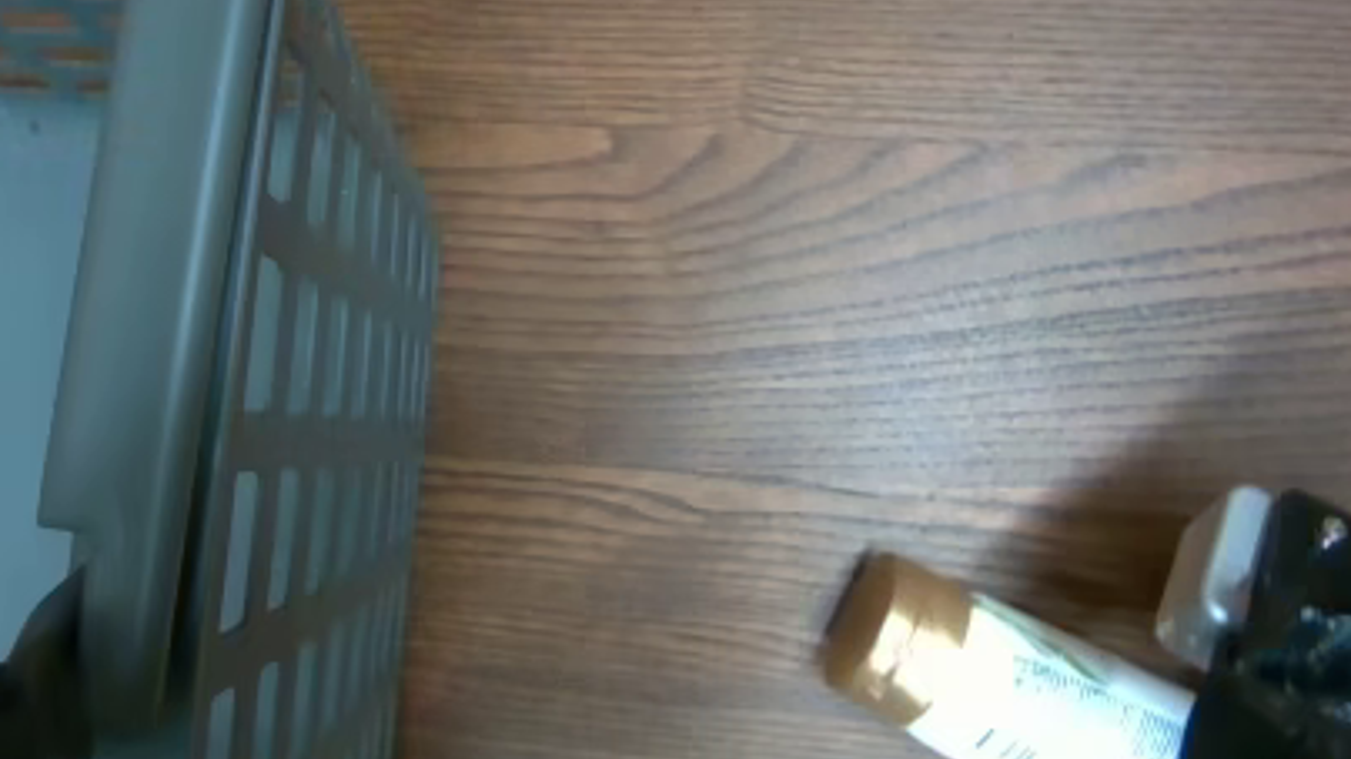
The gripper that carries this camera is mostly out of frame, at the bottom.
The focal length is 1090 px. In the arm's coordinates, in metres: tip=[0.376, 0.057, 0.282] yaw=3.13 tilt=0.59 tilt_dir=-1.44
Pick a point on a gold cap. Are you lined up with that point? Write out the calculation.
Gold cap: pixel (894, 636)
Spot straight below the gripper: (662, 544)
Error right in the picture ≈ 0.070 m
Error up in the picture ≈ -0.023 m
Picture right, in the arm's axes = (cos(yaw), sin(yaw)) = (cos(3.13), sin(3.13)) = (-1.000, 0.012)
Picture up, in the arm's axes = (-sin(yaw), cos(yaw)) = (-0.012, -1.000)
Move = error right × picture right + error up × picture up = 0.070 × (-1.000, 0.012) + (-0.023) × (-0.012, -1.000) = (-0.070, 0.024) m
Target = tip + move = (0.376, 0.057) + (-0.070, 0.024) = (0.306, 0.081) m
Distance to move = √((-0.070)² + 0.024²) = 0.074 m
Lined up (within 0.02 m)? 0.074 ≥ 0.02, so no
